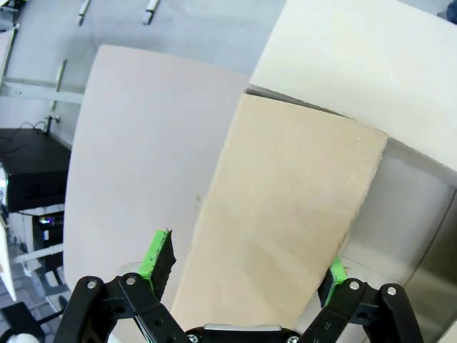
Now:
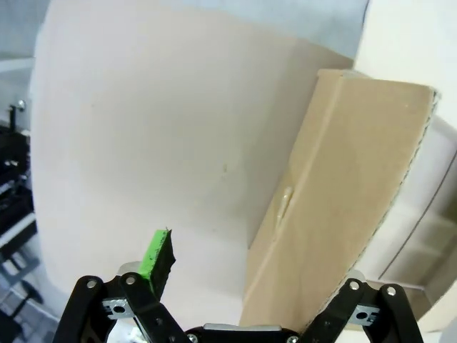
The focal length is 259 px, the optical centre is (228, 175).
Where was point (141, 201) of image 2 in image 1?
[135, 218]
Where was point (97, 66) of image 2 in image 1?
[120, 103]
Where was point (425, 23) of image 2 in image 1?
[333, 25]
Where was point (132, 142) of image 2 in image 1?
[135, 166]
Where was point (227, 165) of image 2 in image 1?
[199, 194]
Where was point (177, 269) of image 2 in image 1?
hidden
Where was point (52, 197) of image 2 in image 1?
[78, 204]
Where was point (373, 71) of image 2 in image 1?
[267, 83]
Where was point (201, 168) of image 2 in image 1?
[179, 194]
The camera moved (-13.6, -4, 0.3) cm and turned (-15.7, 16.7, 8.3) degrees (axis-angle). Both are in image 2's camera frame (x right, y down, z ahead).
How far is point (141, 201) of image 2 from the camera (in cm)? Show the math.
In image 1: (135, 218)
Lens distortion: too large to triangulate
Depth by eye ≈ 34.6 cm
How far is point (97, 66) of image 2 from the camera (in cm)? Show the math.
In image 1: (120, 103)
Lens distortion: too large to triangulate
Depth by eye ≈ 27.9 cm
